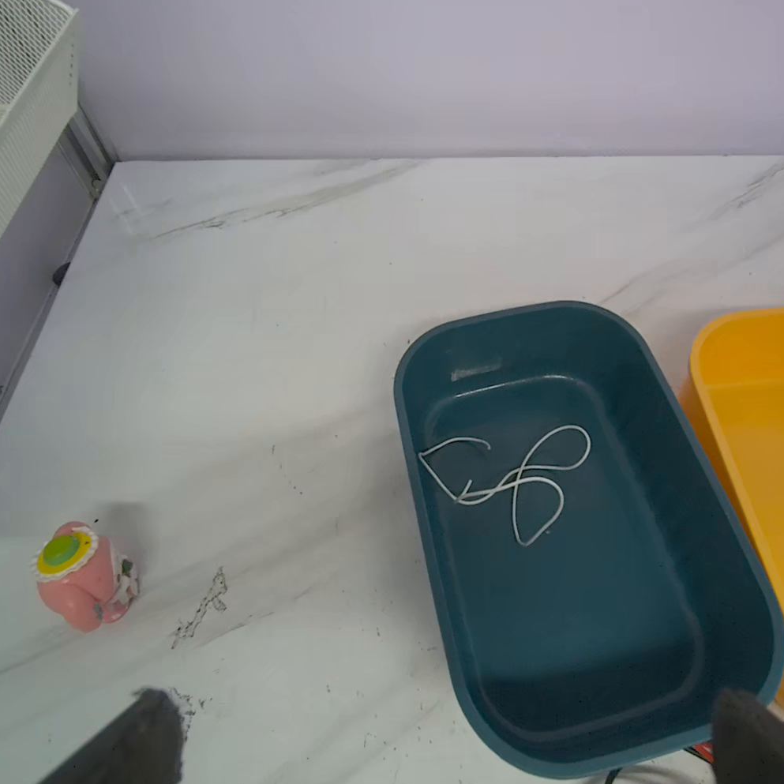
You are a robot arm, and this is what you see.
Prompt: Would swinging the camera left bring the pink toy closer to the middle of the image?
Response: Yes

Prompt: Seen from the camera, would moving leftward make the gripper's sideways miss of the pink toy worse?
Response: No

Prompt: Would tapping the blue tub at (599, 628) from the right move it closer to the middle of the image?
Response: Yes

